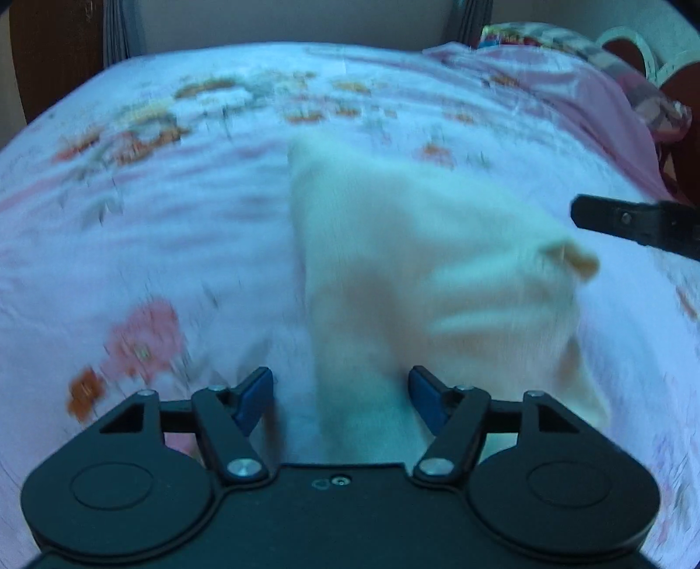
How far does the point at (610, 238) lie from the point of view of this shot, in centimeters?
30.4 cm.

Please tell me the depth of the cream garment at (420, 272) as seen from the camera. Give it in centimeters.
17.9 cm.

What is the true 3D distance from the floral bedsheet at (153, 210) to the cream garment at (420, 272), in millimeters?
227 mm.

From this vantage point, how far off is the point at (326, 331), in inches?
5.7 in.

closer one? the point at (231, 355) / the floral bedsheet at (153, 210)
The point at (231, 355).

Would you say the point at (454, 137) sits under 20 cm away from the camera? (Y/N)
N.

